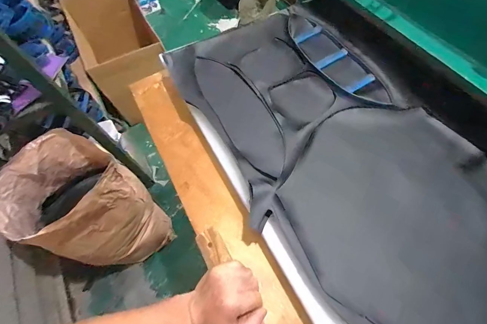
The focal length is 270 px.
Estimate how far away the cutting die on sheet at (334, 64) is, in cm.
64.7
